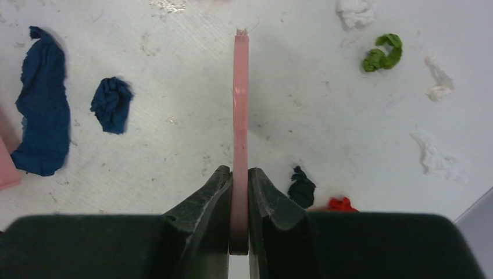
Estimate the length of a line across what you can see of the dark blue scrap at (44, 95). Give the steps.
Physical span ≈ 15.6 cm
Opposite edges: (38, 174), (50, 35)
Span in the image = sqrt((50 - 38)^2 + (174 - 35)^2) = 140 px
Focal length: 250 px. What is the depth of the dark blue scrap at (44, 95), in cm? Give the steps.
Distance from the camera = focal length * physical span / span in the image = 250 * 15.6 / 140 = 27.9 cm
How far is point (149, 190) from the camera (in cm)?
32.5
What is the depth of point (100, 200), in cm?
32.1
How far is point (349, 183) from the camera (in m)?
0.356
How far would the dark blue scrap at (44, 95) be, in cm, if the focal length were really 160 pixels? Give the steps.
Distance from the camera = focal length * physical span / span in the image = 160 * 15.6 / 140 = 17.8 cm
